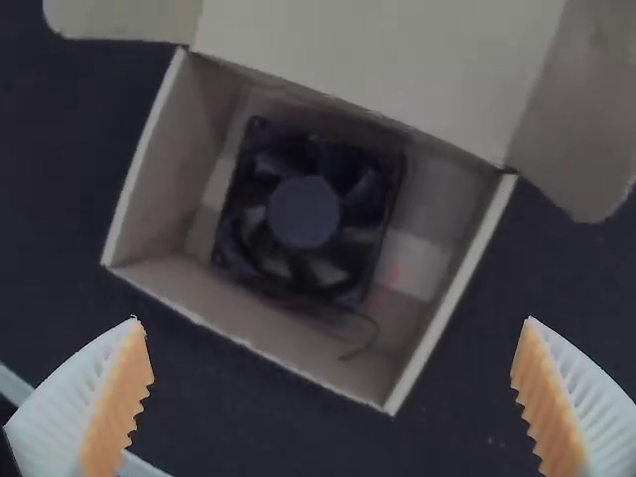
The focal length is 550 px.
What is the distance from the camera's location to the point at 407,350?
28.8cm

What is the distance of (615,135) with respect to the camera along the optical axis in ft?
0.483

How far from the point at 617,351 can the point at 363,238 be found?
0.605 feet

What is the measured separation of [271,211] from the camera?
1.010 ft

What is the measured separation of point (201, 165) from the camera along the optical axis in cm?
32.8

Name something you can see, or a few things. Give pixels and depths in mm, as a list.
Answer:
- fan (306, 222): 304 mm

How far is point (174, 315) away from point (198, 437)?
0.307 feet

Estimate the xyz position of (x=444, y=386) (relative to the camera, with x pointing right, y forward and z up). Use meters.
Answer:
(0.075, 0.331, -0.086)

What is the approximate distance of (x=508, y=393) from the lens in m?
0.322

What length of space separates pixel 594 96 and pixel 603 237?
0.165 m

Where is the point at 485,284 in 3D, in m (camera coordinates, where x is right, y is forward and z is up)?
(0.097, 0.320, -0.021)

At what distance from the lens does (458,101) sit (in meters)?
0.219

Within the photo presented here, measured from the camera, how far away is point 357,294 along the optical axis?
11.78 inches

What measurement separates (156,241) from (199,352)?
0.302 ft

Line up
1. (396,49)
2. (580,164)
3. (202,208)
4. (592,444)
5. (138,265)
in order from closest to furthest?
(592,444), (580,164), (396,49), (138,265), (202,208)

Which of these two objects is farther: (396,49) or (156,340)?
(156,340)

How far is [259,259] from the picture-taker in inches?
12.68

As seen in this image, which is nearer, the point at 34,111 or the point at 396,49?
the point at 396,49
